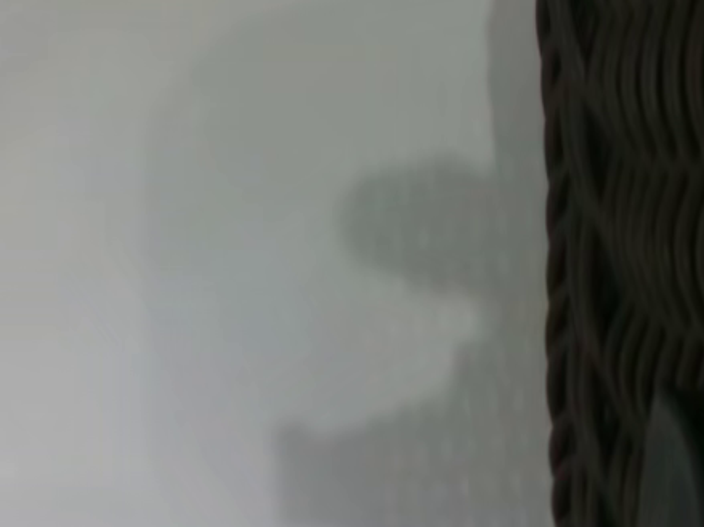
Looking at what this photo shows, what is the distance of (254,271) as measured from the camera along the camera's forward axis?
0.927 feet

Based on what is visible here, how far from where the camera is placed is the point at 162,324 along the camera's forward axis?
11.29 inches

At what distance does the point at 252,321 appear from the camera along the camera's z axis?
28.2 cm

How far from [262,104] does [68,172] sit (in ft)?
0.203

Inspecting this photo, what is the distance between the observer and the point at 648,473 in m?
0.126

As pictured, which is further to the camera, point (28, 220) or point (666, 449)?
point (28, 220)

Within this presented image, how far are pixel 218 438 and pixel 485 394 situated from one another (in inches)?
3.01

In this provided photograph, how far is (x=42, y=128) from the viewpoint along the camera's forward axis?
29.7cm

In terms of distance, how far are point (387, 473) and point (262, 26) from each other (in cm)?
13.3

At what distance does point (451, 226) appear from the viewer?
0.272 m

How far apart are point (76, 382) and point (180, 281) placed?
4.3 cm

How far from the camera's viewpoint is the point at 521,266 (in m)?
0.268

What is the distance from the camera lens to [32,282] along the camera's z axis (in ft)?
0.967

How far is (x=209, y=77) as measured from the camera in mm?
289

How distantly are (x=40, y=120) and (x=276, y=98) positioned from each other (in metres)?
0.073

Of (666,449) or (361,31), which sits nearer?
(666,449)

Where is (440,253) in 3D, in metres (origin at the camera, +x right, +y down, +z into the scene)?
(0.025, -0.003, 0.273)

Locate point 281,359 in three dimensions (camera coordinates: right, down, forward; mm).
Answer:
(-20, 27, 280)

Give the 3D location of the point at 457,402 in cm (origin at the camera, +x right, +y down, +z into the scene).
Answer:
(2.9, 3.8, 27.0)
